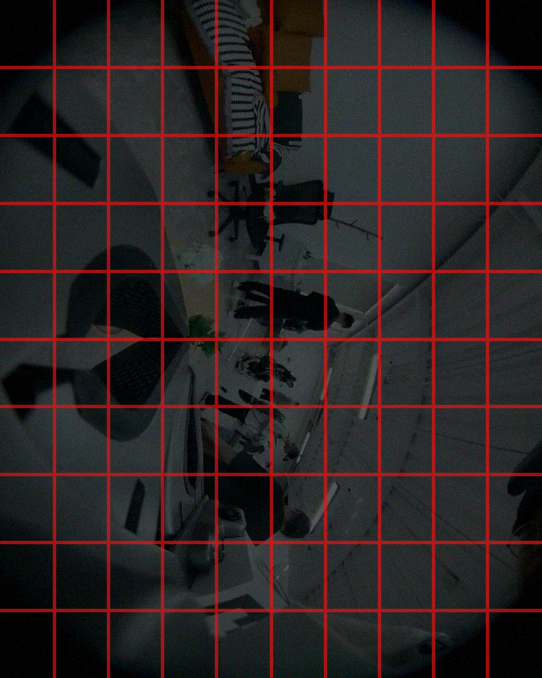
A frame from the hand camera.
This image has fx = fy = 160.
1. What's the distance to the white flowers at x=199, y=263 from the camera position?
0.41 m
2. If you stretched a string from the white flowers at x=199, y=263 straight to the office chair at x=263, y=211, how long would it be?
1.33 m
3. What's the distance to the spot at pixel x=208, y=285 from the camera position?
0.95 m
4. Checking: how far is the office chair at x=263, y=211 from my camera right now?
1.30 m
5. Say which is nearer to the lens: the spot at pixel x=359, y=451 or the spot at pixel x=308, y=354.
the spot at pixel x=359, y=451
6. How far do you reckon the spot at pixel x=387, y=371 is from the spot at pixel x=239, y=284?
3.01 m
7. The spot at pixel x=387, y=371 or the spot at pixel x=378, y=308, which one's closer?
the spot at pixel x=387, y=371
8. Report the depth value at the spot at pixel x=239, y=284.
2.21 m
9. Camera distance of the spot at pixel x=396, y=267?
1.96 m
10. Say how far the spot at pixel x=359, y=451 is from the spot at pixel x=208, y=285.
3.52 m
